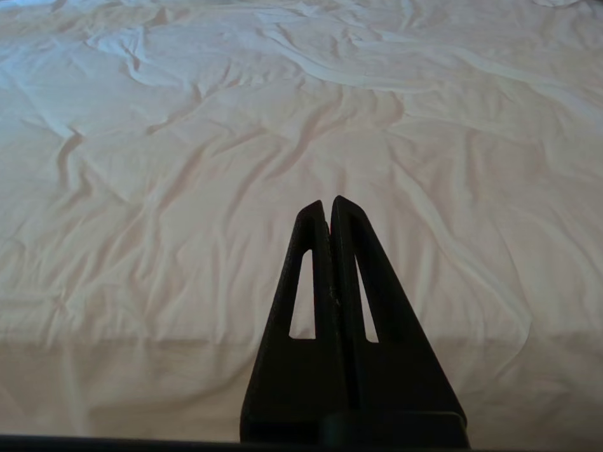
By how much does the camera's distance to the point at (512,134) exceed its distance to the point at (470,268)? No need to be exact.
approximately 16 centimetres
Could you work out the distance between the point at (33,360) and the point at (458,223)? No need to be exact.
approximately 43 centimetres
Could you estimate how far the point at (524,198) is from the camera? No need to be exact.
approximately 44 centimetres
What's the camera depth reading for the point at (33,360)? No need to be exact.
approximately 37 centimetres
At what distance from the camera does the point at (492,168) appear? No need to be exact.
approximately 48 centimetres
